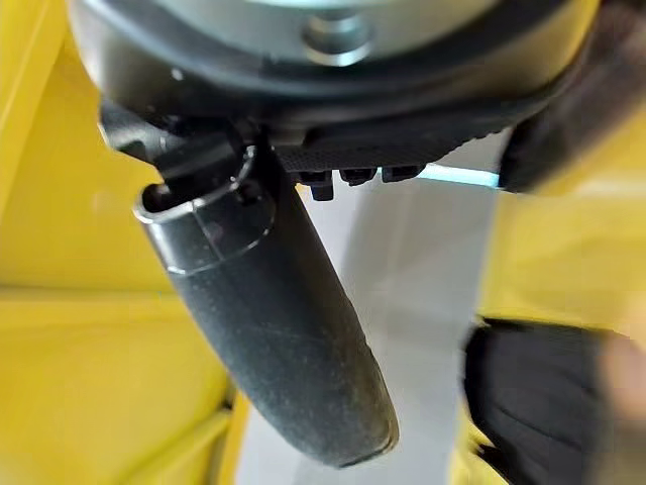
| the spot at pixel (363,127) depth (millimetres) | 58 |
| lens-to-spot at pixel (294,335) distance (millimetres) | 67 |
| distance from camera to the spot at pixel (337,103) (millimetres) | 51 |
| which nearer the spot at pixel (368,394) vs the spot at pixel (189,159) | spot at pixel (189,159) |
